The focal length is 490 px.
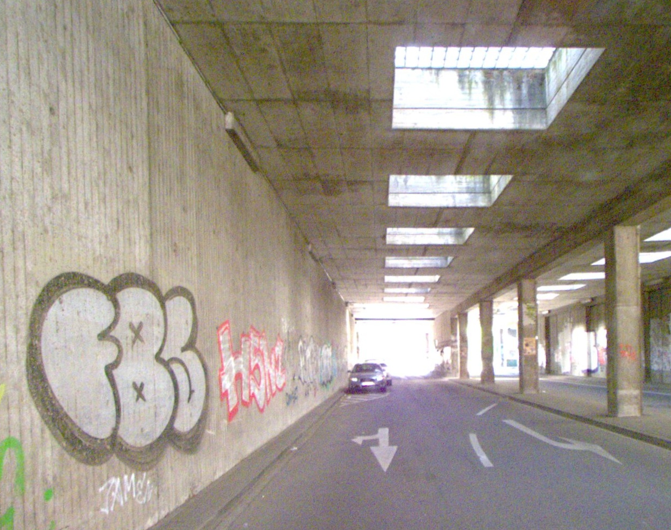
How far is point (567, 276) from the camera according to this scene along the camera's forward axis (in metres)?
20.1

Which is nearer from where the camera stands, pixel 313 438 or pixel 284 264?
pixel 313 438

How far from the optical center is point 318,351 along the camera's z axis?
16284 millimetres

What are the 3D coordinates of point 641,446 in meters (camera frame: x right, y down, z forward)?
(5.14, 2.98, 7.40)

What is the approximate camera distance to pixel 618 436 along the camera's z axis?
821 centimetres

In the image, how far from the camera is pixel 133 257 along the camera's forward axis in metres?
4.60

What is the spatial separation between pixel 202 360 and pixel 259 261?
3.32 meters

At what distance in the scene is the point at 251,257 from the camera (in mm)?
8624

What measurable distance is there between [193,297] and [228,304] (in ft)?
4.27

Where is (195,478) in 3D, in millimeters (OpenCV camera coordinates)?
(-1560, 2375, 5364)

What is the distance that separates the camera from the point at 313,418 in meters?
13.2

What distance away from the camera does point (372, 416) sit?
44.5 ft

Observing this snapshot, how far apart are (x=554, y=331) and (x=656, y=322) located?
47.0 ft

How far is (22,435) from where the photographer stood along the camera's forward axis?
9.84 feet

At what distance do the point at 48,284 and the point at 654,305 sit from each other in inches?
1029

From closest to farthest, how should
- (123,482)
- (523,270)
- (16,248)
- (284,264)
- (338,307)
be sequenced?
1. (16,248)
2. (123,482)
3. (284,264)
4. (523,270)
5. (338,307)

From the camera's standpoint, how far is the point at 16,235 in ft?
10.6

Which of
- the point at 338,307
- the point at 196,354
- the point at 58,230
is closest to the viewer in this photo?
the point at 58,230

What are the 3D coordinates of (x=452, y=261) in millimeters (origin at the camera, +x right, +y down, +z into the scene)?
(4118, -76, 17198)

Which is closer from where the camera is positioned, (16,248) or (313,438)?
(16,248)

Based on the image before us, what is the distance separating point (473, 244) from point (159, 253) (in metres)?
11.0

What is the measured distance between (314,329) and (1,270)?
41.6 ft
